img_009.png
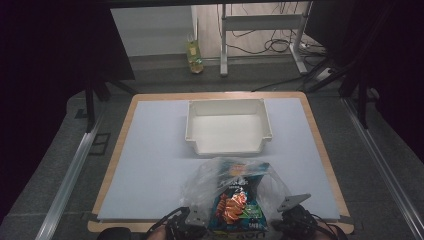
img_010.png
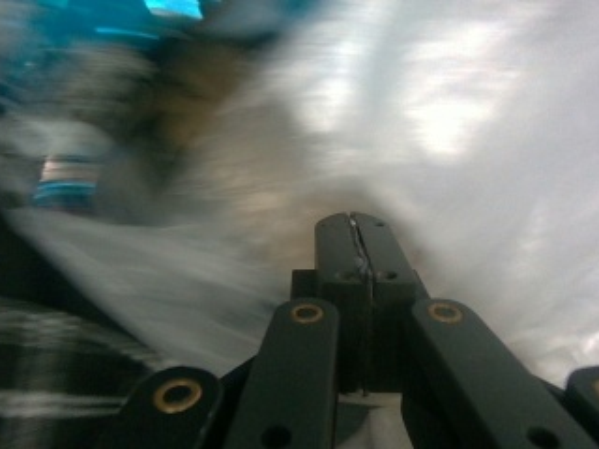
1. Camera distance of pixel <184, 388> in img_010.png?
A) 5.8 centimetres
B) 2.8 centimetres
A) 5.8 centimetres
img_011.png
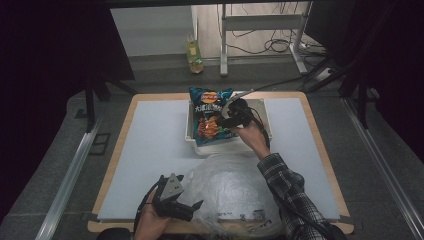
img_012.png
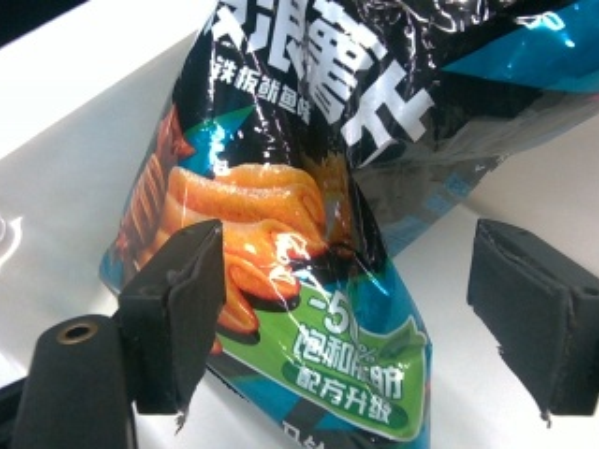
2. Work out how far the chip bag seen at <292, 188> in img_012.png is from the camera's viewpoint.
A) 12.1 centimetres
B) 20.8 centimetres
A) 12.1 centimetres
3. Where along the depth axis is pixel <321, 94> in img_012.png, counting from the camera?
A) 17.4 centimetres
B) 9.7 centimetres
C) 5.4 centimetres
B) 9.7 centimetres
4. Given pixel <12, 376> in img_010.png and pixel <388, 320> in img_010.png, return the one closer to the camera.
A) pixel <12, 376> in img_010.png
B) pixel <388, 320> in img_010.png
B) pixel <388, 320> in img_010.png
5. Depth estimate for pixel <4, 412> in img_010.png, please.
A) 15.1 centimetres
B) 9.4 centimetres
A) 15.1 centimetres
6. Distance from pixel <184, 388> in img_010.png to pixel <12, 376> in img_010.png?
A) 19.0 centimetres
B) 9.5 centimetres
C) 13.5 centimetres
C) 13.5 centimetres
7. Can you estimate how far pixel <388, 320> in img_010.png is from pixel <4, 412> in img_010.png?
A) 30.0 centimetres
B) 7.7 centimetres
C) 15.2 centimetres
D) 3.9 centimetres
C) 15.2 centimetres
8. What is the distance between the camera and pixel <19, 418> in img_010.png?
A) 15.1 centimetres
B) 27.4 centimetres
A) 15.1 centimetres
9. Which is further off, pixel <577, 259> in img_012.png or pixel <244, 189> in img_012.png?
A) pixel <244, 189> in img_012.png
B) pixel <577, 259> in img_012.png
B) pixel <577, 259> in img_012.png
